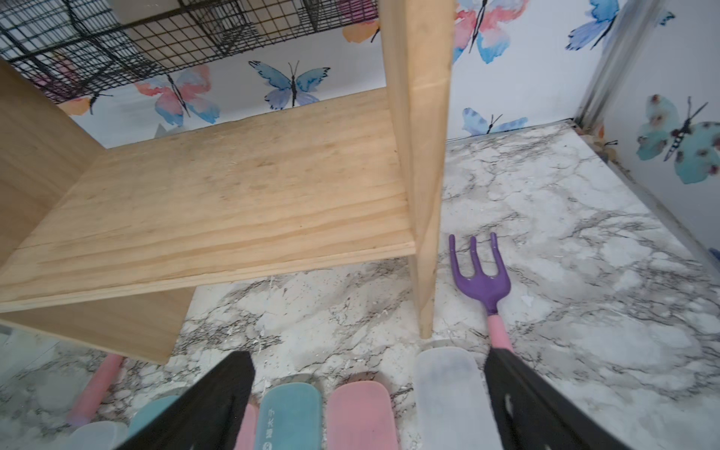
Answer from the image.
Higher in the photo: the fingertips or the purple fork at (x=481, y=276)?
the purple fork at (x=481, y=276)
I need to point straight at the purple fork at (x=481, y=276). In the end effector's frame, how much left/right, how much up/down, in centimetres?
16.1 centimetres to the right / 13.2 centimetres down
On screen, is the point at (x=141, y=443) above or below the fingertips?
below
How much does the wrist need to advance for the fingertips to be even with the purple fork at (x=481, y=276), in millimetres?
225 millimetres
